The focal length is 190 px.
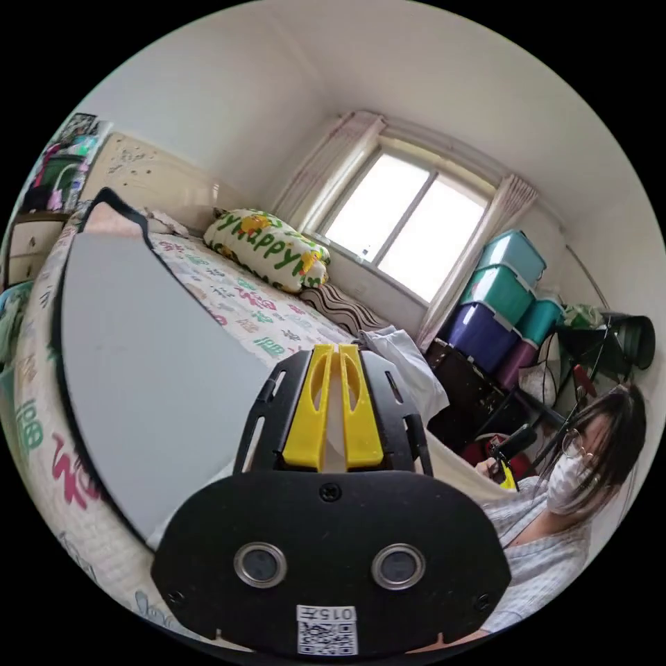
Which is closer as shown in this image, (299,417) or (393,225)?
(299,417)

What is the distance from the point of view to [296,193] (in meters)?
1.791

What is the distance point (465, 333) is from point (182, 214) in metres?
2.535

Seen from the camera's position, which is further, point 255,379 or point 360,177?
point 360,177

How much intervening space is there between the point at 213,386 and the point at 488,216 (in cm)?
235.2

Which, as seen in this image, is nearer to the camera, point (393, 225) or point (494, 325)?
point (494, 325)

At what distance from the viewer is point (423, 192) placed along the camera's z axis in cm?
172.5

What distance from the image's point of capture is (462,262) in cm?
142.7

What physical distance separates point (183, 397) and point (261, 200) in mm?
2606

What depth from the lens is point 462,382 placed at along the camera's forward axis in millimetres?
1080

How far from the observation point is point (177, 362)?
0.328 metres

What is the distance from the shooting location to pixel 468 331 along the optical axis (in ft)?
3.655

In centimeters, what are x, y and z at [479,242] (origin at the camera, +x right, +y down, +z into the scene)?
(128.9, -86.4, 132.1)

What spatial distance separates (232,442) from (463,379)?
1285mm

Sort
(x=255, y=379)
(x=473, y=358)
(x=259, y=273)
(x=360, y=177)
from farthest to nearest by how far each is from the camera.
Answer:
(x=360, y=177)
(x=259, y=273)
(x=473, y=358)
(x=255, y=379)

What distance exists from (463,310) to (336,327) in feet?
3.245

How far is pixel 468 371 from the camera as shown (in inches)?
41.89

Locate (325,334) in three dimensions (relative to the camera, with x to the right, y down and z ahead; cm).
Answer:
(-5.8, -2.9, 112.6)

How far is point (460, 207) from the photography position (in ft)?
5.331

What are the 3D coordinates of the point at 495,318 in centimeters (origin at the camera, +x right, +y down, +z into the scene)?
(104.2, -14.0, 100.5)

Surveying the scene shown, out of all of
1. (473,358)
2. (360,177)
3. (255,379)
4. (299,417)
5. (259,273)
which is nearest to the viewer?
(299,417)

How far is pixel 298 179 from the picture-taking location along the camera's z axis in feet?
5.791

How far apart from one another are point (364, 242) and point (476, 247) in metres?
1.173
